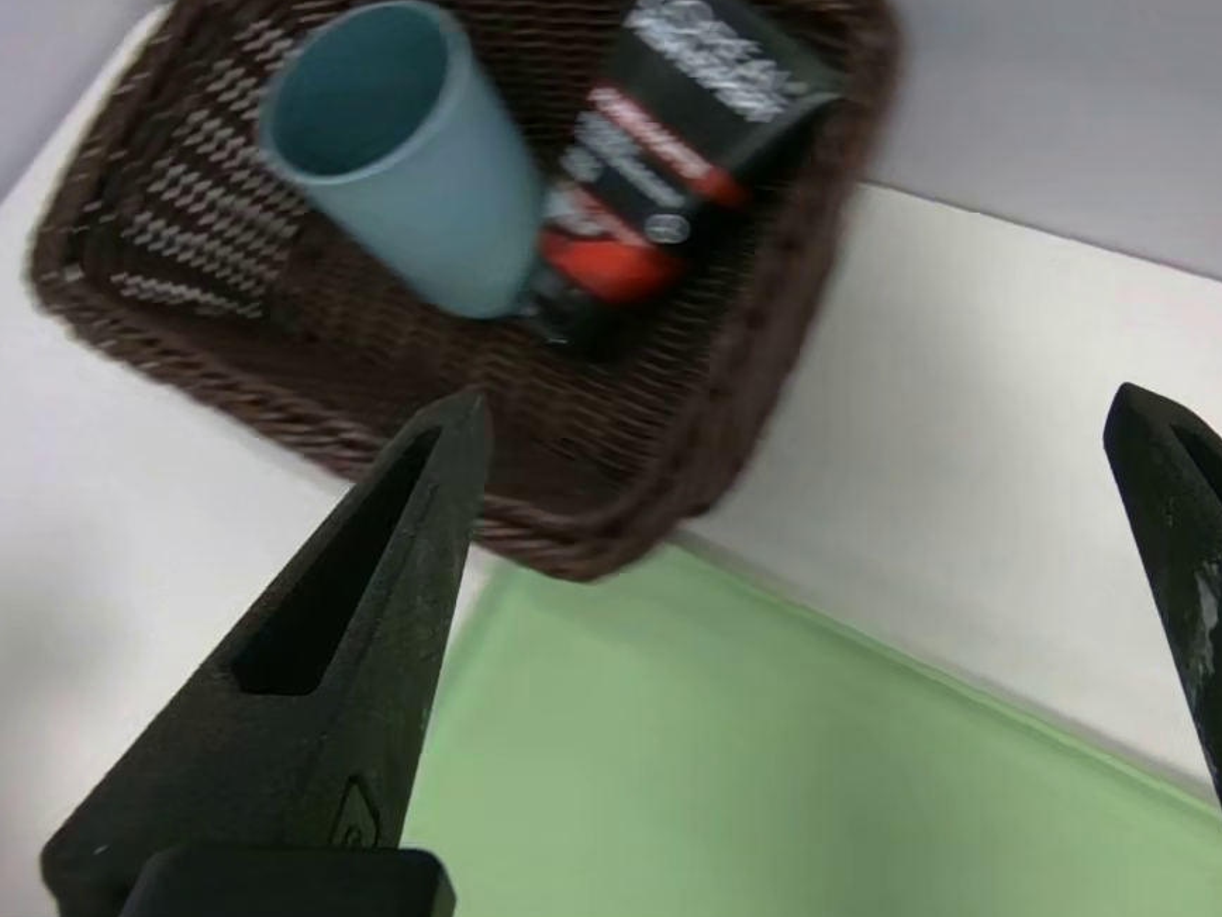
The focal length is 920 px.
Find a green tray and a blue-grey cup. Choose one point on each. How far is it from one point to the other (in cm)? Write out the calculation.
Green tray: at (794, 788), depth ~ 29.3 cm
Blue-grey cup: at (407, 154), depth ~ 28.6 cm
Gap across the image ~ 23.6 cm
Depth gap = 29.3 - 28.6 = 0.7 cm
Straight-line distance = sqrt(gap across the image**2 + depth gap**2) = sqrt(23.6**2 + 0.7**2) = 23.6 cm
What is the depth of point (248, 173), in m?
0.398
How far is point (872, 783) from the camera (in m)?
0.288
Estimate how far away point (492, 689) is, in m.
0.333
